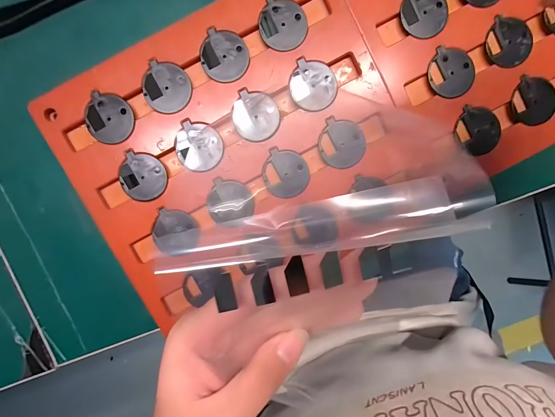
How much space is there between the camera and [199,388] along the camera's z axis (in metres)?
0.120

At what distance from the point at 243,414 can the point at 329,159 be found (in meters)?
0.141

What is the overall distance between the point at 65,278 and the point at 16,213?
0.052 m

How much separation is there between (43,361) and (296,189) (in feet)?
0.699

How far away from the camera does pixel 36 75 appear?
0.180 meters

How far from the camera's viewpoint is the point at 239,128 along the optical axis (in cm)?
17.3

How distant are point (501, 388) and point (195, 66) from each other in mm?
254

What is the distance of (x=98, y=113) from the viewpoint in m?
0.170

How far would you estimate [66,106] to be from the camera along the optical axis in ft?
0.555

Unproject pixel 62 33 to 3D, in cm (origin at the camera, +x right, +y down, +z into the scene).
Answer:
(-13.6, -11.1, 17.5)

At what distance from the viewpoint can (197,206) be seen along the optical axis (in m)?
0.177

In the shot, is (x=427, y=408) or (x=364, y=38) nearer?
(x=427, y=408)

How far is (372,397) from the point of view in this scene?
16.9cm

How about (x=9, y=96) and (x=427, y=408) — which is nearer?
(x=427, y=408)

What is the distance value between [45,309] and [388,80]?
0.275 meters

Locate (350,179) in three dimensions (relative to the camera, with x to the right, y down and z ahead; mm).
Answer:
(47, -19, 178)

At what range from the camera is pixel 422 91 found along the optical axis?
0.175m

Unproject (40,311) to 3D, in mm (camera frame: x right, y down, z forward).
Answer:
(-163, 70, 189)

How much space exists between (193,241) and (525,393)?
202 millimetres

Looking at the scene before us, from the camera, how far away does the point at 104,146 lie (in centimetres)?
17.1
